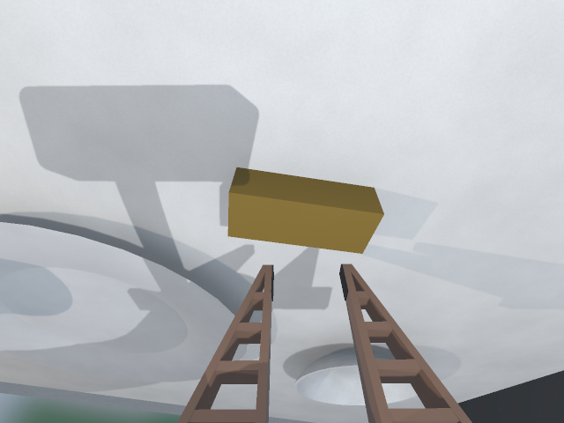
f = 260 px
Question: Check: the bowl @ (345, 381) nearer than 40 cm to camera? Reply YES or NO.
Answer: YES

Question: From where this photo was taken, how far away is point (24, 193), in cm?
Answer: Maybe 14 cm.

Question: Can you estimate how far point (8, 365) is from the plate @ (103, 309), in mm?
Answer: About 247 mm, straight-line.

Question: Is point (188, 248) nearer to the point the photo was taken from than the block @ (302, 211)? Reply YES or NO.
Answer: NO

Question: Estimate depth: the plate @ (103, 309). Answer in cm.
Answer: 21 cm or so.

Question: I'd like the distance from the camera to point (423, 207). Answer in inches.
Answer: 5 in, roughly.

